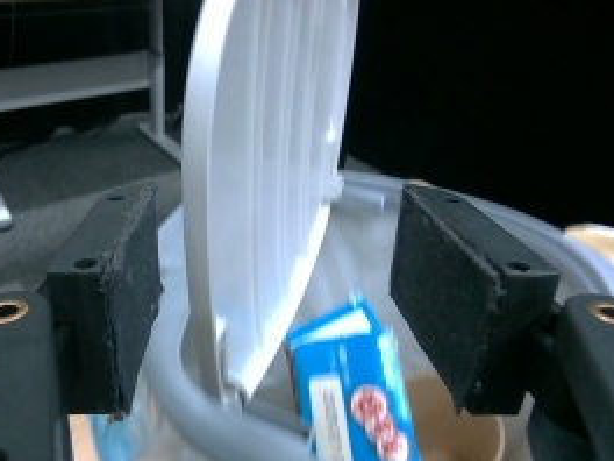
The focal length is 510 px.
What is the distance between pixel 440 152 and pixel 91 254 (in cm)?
144.2

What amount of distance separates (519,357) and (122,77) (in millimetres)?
2269

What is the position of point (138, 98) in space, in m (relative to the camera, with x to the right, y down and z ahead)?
(-0.825, -0.643, 2.394)

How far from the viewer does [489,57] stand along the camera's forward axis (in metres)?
1.261

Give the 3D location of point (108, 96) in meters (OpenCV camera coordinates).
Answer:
(-0.929, -0.626, 2.270)

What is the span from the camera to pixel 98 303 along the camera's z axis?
74mm

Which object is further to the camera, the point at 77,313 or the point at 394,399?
the point at 394,399

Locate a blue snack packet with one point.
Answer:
(354, 399)

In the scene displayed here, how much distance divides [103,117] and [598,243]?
2237 mm

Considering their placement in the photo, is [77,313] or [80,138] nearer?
[77,313]

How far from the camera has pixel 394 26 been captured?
4.837 feet

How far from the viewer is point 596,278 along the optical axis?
0.236 metres

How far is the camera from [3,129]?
6.534 ft

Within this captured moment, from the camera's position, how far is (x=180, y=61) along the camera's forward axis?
2356 mm

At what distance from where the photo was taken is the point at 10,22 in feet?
5.777

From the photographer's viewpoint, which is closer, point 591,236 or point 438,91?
point 591,236

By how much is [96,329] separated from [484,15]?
1.352 m

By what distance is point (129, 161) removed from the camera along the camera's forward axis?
207.3 cm
